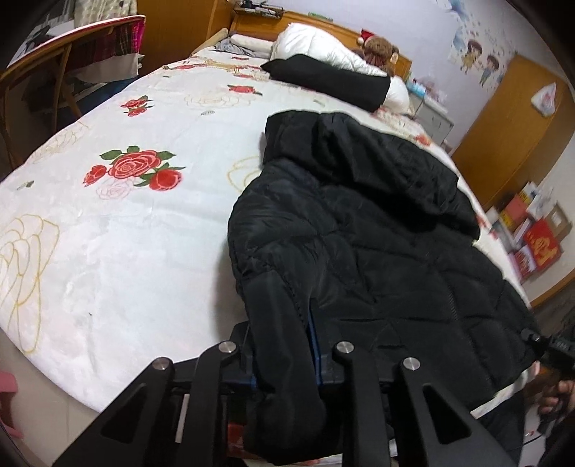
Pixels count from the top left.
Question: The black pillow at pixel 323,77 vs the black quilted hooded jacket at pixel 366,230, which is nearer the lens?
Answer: The black quilted hooded jacket

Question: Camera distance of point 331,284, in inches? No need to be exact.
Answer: Roughly 7 inches

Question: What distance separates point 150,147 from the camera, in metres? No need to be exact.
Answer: Roughly 0.30 metres

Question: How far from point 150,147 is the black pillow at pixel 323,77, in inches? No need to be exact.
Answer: Roughly 31 inches

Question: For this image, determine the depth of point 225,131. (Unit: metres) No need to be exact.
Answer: Roughly 0.38 metres

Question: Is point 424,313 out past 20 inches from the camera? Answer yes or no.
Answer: No

